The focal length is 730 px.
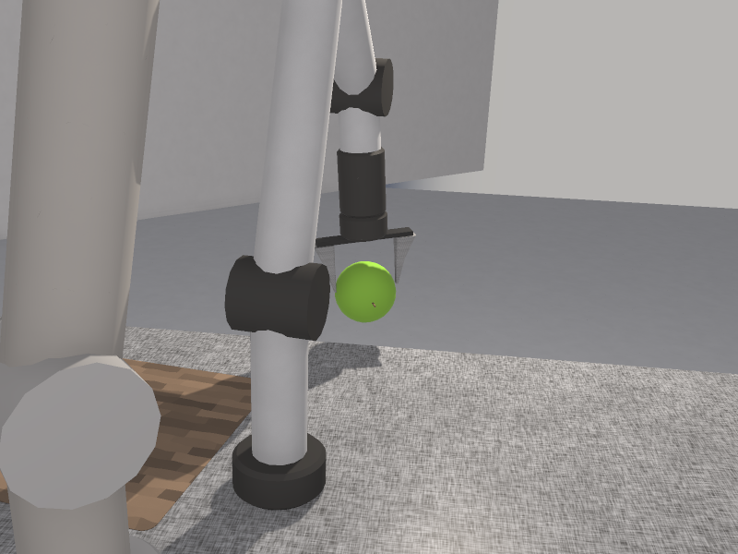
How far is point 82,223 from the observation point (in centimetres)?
38.3

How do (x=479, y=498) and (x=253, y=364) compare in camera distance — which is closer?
(x=253, y=364)

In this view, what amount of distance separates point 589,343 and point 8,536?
237.9cm

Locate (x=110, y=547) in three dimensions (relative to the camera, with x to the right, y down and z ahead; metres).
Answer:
(-0.159, 0.167, 0.451)

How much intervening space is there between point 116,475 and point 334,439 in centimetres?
32.6

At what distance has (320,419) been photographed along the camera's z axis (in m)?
0.760

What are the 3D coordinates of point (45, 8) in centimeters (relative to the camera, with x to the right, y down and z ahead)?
(-15.8, -13.1, 35.7)

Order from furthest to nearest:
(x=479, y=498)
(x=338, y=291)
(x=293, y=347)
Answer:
(x=338, y=291) → (x=479, y=498) → (x=293, y=347)

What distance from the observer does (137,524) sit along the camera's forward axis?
59.0cm

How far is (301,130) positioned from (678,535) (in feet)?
1.479

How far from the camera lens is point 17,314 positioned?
1.290ft

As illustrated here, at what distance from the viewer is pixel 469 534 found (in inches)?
23.45

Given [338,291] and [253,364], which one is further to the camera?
[338,291]

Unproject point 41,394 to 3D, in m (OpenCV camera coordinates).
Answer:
(-0.170, 0.061, 0.380)

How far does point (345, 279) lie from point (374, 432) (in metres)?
0.219

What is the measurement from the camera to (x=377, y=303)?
0.887m

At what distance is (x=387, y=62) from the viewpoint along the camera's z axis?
0.794 m

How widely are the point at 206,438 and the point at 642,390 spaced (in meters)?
0.498

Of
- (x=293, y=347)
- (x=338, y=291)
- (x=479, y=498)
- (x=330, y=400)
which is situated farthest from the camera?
(x=338, y=291)

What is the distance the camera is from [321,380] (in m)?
0.843

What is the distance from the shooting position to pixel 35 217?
37.9 centimetres

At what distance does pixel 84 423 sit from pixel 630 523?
1.487 feet

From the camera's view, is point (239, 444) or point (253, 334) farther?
point (239, 444)
